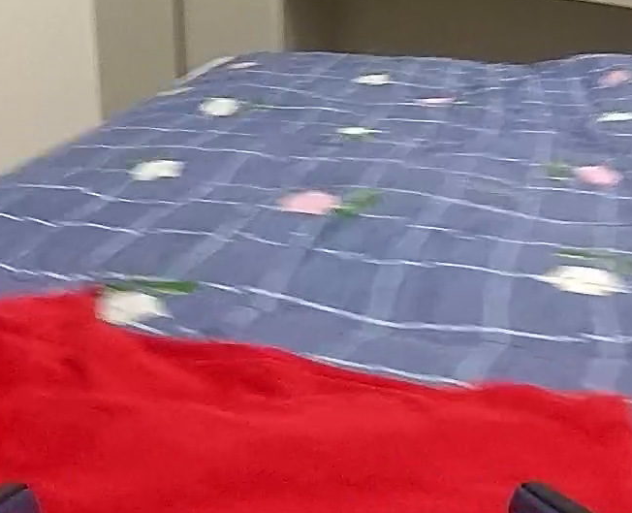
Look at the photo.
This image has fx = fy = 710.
Roughly how far is the spot at x=147, y=231 from the spot at x=411, y=88 in the actual scene (centimetres)? Round it. Answer: About 59 cm
Compute the norm of the vector from the spot at x=78, y=143 to the spot at x=65, y=1. In centimetres, please. Round it. Answer: About 120 cm
what depth is the spot at x=78, y=143 at
In centimetres, please. Round it. Answer: About 74 cm
checking depth order, the spot at x=15, y=502 or the spot at x=411, y=88 nearer the camera? Answer: The spot at x=15, y=502
Which object lies further away from the lens, the spot at x=147, y=231 or the spot at x=65, y=1? Answer: The spot at x=65, y=1
